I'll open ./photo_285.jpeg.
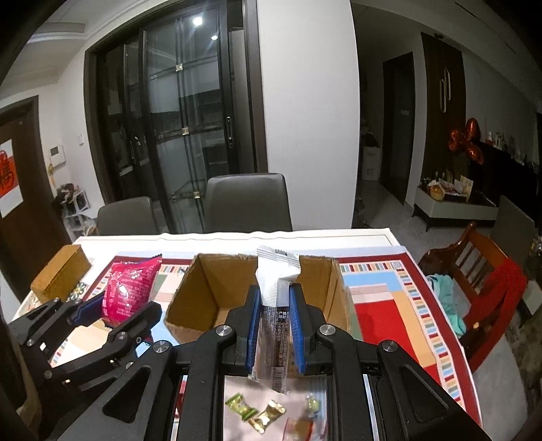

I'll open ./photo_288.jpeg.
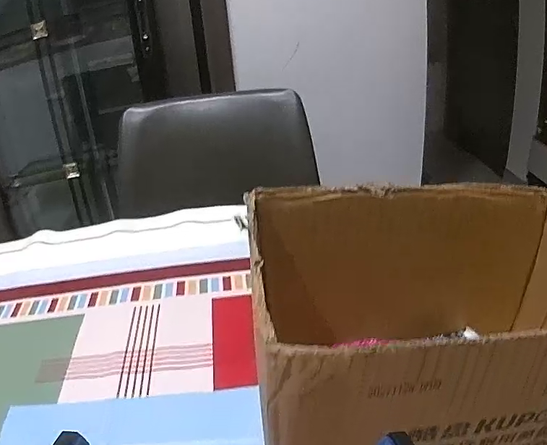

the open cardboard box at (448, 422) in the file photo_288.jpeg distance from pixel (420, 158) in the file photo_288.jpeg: 1352 mm.
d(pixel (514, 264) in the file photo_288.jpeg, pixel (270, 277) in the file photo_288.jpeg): 195 mm.
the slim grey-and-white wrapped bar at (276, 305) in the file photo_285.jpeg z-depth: 112 mm.
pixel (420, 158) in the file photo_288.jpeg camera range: 1432 mm.
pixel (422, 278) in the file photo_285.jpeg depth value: 437 mm.
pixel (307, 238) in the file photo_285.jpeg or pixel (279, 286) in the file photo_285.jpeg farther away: Pixel (307, 238) in the file photo_285.jpeg.
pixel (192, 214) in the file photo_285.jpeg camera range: 1666 mm.
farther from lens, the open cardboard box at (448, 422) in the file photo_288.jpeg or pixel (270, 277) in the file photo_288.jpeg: Pixel (270, 277) in the file photo_288.jpeg.
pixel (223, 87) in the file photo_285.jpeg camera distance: 1090 mm.
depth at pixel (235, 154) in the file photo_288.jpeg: 857 mm.
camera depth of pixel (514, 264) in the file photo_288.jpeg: 317 mm.
